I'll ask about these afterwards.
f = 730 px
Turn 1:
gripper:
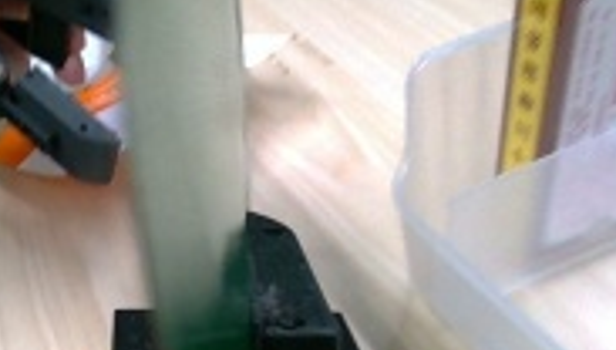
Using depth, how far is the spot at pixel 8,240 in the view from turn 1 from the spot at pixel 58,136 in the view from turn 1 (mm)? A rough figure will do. approximately 164mm
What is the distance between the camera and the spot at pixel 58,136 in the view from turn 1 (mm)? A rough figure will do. approximately 213mm
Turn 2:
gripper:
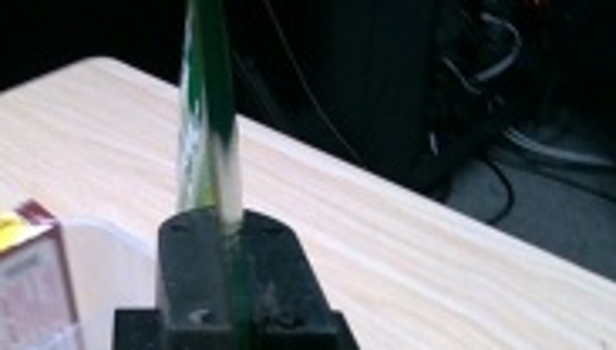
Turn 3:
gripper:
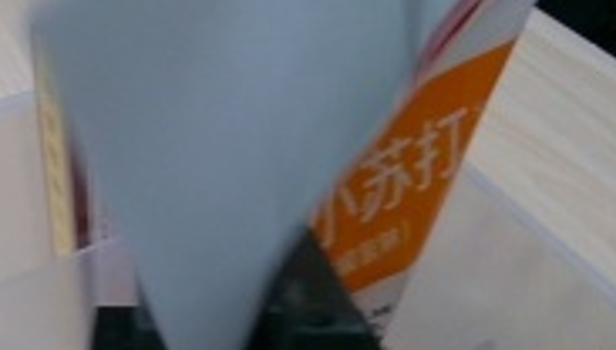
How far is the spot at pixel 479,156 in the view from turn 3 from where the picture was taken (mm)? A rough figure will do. approximately 361mm
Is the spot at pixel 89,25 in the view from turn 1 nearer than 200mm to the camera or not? nope
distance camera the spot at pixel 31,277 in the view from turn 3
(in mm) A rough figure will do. approximately 192mm
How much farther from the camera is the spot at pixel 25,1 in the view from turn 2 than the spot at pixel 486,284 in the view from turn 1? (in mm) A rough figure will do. 748mm
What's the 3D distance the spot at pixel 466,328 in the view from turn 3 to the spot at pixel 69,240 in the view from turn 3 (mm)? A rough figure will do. approximately 118mm
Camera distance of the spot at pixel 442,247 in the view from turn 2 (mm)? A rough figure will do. approximately 491mm
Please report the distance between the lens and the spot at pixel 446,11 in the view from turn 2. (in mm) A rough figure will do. approximately 1475mm
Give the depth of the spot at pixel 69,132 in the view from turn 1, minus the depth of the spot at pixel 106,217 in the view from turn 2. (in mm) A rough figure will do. -292mm
